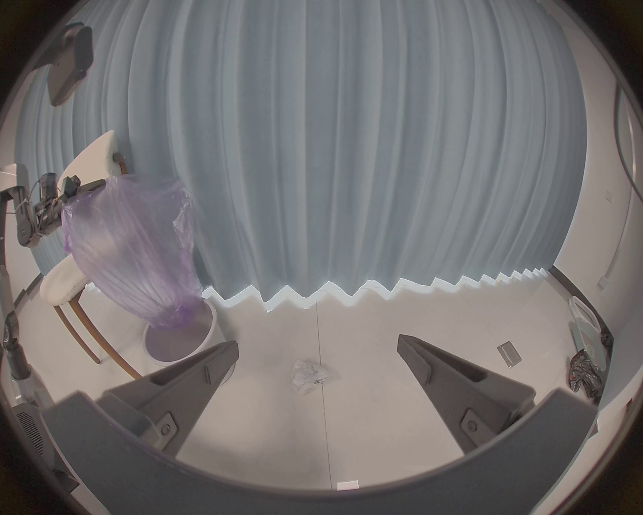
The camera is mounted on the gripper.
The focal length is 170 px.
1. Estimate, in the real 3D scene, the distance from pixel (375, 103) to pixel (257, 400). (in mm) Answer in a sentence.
I'd say 910 millimeters.
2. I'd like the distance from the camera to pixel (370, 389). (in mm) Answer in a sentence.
Pixel (370, 389) sits about 442 millimeters away.
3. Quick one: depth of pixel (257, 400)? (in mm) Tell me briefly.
Somewhere near 415 millimeters.
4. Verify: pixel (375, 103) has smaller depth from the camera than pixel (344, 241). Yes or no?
Yes
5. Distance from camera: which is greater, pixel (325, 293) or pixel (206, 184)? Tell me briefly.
Probably pixel (325, 293).
